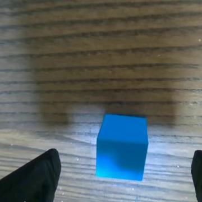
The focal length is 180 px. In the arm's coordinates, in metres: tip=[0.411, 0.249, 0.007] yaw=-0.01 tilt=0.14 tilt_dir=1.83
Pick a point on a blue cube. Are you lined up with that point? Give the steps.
Blue cube: at (121, 146)
Where the gripper would land: (125, 159)
Error right in the image ~ -0.002 m
Error up in the image ~ 0.011 m
Image right, in the arm's axes = (cos(yaw), sin(yaw)) = (cos(-0.01), sin(-0.01)) = (1.000, -0.010)
Image up, in the arm's axes = (-sin(yaw), cos(yaw)) = (0.010, 1.000)
Move = error right * image right + error up * image up = -0.002 * (1.000, -0.010) + 0.011 * (0.010, 1.000) = (-0.002, 0.011) m
Goal = tip + move = (0.411, 0.249) + (-0.002, 0.011) = (0.409, 0.260) m
Length of the move = sqrt((-0.002)**2 + 0.011**2) = 0.011 m
Lined up (within 0.02 m)? 0.011 < 0.02, so yes
